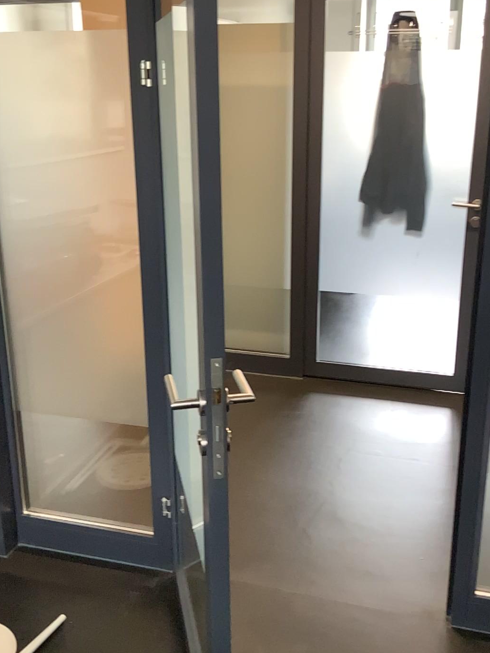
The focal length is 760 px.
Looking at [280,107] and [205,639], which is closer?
[205,639]

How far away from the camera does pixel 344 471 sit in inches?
129

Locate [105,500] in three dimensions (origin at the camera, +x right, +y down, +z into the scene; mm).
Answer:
(-561, 697, 3071)

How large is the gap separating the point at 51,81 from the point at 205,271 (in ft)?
3.89

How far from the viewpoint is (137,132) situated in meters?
2.24

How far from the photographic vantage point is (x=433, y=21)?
364 cm

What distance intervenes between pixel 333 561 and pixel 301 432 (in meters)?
1.04

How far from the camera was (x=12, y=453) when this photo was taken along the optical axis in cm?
268

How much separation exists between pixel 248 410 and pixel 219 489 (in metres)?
2.40

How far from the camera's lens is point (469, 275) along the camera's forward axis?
79.8 inches

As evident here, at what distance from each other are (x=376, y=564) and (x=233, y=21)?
9.40ft

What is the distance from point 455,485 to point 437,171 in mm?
2024

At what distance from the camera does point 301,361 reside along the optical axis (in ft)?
14.1

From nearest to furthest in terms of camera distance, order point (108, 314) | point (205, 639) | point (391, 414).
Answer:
point (205, 639) < point (108, 314) < point (391, 414)

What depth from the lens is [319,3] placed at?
374cm

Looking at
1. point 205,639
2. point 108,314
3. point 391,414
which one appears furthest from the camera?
point 391,414

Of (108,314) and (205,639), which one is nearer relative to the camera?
(205,639)

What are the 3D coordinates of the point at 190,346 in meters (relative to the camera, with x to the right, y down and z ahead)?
(-0.17, 0.06, 2.40)

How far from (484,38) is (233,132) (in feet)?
7.80

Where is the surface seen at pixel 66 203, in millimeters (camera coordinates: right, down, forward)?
(-561, -386, 2391)

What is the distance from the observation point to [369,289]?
408 centimetres

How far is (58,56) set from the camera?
224cm
